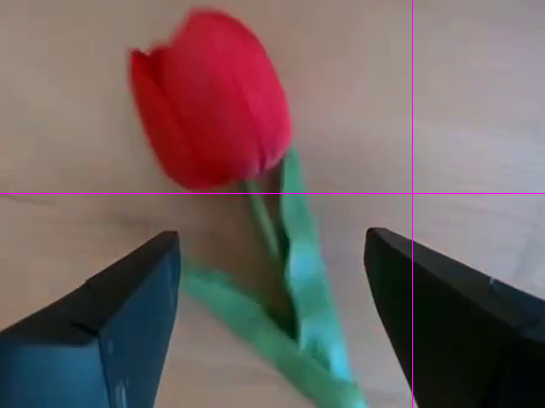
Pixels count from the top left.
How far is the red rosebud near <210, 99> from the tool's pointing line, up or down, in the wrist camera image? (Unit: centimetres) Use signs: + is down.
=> -4
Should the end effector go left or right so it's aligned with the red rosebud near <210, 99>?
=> left
